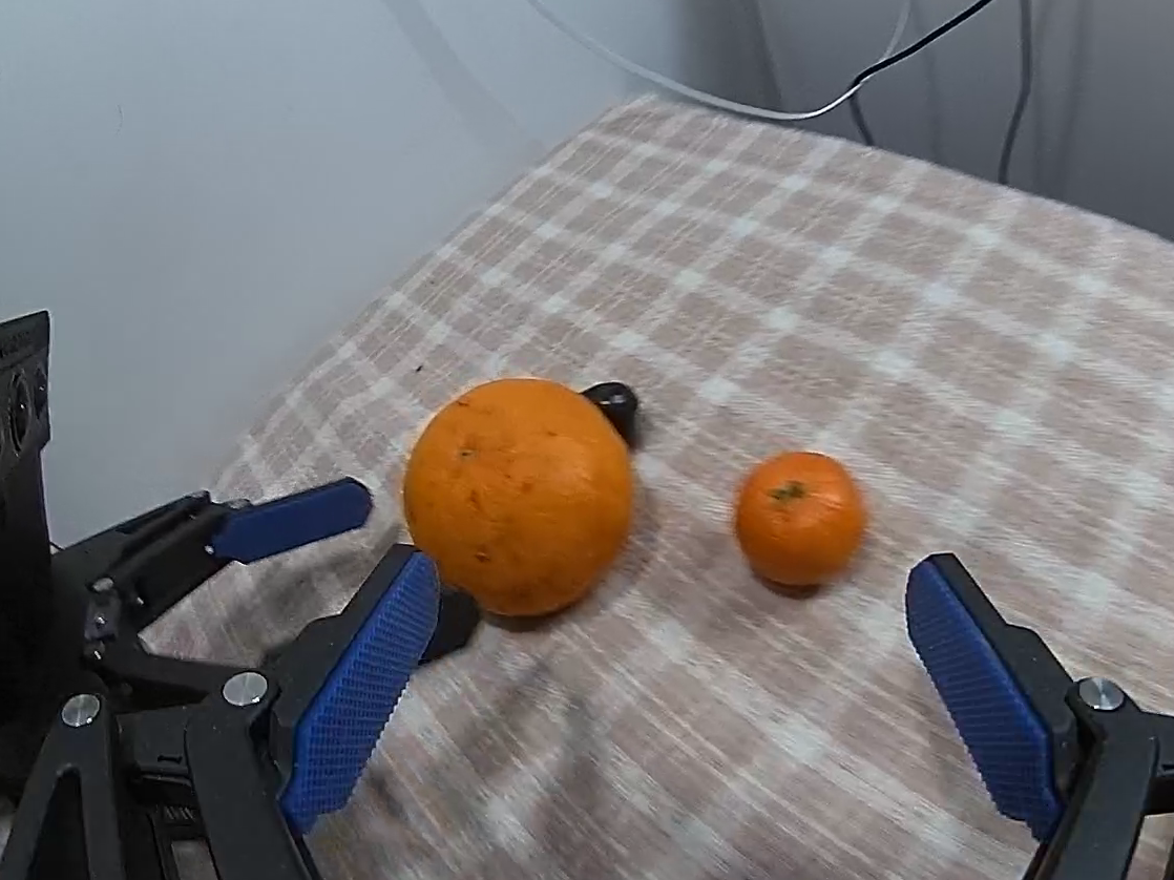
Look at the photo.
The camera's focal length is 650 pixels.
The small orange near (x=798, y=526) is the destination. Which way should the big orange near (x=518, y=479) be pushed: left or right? right
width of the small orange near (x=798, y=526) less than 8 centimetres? Yep
